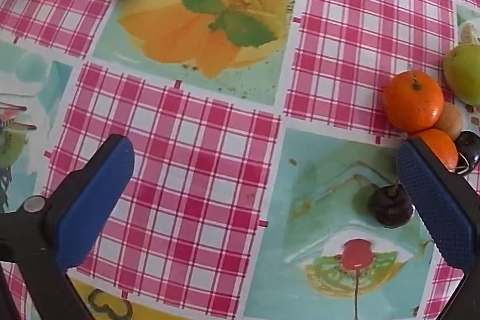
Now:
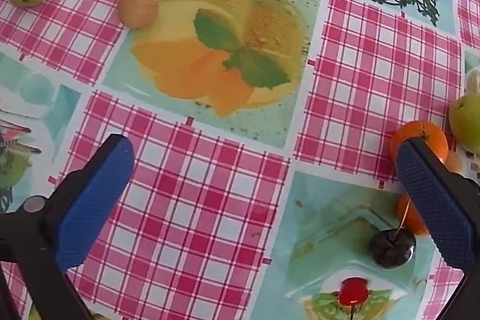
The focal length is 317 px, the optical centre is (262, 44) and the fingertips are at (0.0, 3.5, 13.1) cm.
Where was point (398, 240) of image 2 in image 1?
[399, 196]
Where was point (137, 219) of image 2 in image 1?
[130, 186]
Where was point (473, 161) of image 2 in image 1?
[473, 115]
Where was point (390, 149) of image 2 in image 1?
[384, 103]
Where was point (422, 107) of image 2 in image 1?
[414, 60]
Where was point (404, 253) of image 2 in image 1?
[406, 210]
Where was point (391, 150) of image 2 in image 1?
[386, 104]
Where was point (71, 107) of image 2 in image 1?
[64, 81]
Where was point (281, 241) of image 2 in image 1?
[277, 201]
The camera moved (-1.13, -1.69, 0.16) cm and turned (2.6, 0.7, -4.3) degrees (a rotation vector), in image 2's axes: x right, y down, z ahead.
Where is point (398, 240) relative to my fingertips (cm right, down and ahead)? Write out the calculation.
Match in image 1: (399, 196)
Lens distortion: too large to triangulate
Depth by eye ≈ 14.4 cm
Right of the camera ≈ 7.8 cm
Down from the camera ≈ 11.2 cm
From the fingertips = (right, down, depth) - fingertips = (7.8, 11.2, 14.4) - (0.0, 3.5, 13.1) = (7.8, 7.7, 1.3) cm
Would the fingertips close on that exact spot? no
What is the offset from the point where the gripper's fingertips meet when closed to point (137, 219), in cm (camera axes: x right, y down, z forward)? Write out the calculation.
Match in image 1: (130, 186)
Lens distortion: too large to triangulate
Depth by eye ≈ 14.6 cm
Right of the camera ≈ -6.9 cm
Down from the camera ≈ 9.7 cm
From the fingertips = (right, down, depth) - fingertips = (-6.9, 9.7, 14.6) - (0.0, 3.5, 13.1) = (-6.9, 6.2, 1.5) cm
Would the fingertips close on that exact spot? no
